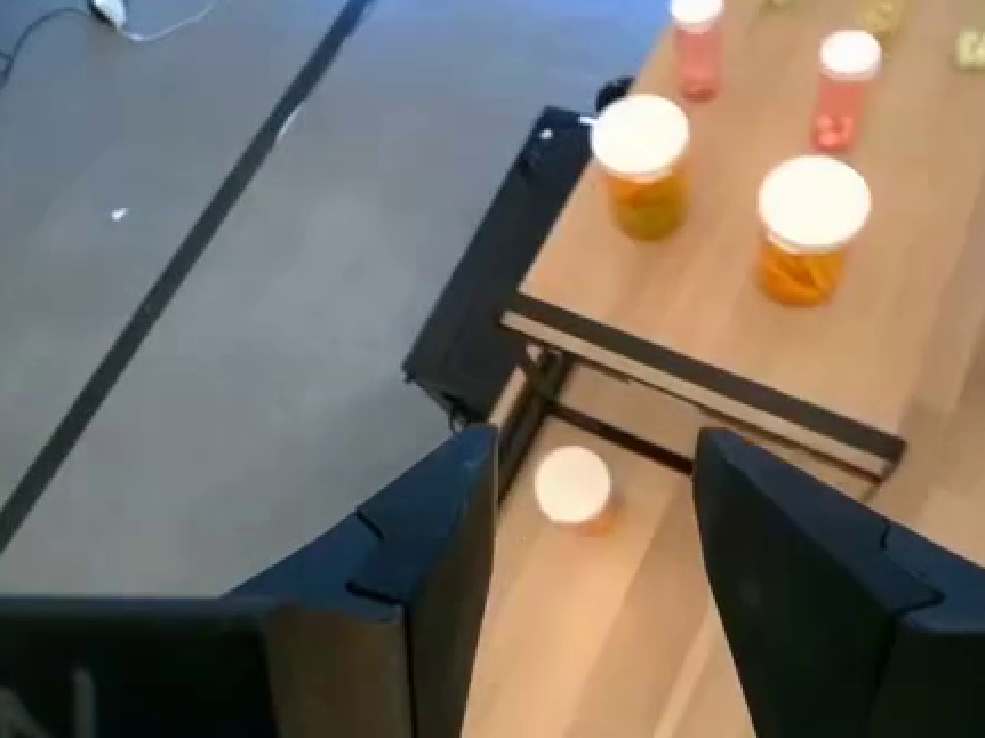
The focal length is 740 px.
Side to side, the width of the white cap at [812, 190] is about 4.6 cm.
